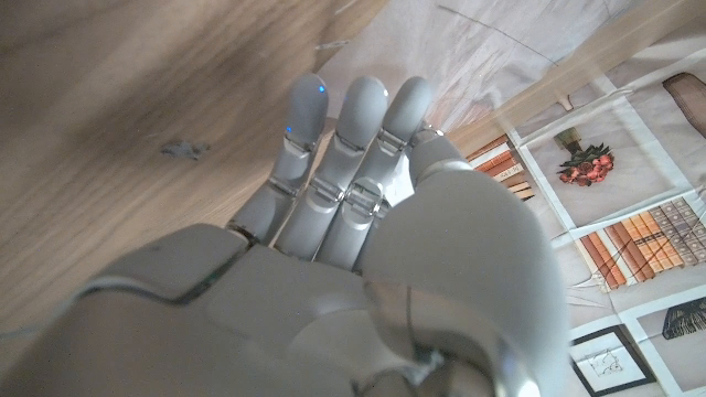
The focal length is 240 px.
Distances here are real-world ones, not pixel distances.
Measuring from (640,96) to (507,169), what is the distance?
0.856ft

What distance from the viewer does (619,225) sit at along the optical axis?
0.47m

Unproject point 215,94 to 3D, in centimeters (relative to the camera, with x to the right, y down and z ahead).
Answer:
(-6.7, -4.9, 11.6)

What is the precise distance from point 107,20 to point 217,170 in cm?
9.5

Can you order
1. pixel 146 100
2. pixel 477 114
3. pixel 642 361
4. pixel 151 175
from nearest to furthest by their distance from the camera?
pixel 146 100 → pixel 151 175 → pixel 477 114 → pixel 642 361

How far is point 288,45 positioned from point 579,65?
1.514 feet

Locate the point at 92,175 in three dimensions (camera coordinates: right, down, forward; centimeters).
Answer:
(-13.1, -1.4, 12.1)

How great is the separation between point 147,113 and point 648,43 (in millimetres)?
770

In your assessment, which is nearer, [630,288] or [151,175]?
[151,175]

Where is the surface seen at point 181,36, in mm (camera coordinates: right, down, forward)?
(-65, -58, 90)

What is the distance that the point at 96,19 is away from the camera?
75mm

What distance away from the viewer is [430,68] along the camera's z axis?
18.2 centimetres

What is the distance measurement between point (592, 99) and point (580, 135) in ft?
0.23

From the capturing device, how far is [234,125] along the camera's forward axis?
0.14 m

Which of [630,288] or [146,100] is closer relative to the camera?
[146,100]

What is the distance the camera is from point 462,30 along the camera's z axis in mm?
162

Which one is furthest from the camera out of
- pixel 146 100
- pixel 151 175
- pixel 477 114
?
pixel 477 114

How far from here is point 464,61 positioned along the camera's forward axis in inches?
7.66

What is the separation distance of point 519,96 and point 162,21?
0.41 metres

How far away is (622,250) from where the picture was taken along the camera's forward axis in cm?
46.6

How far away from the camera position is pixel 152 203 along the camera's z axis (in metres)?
0.16

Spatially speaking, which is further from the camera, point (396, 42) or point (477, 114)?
point (477, 114)

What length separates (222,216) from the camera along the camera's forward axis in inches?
8.85
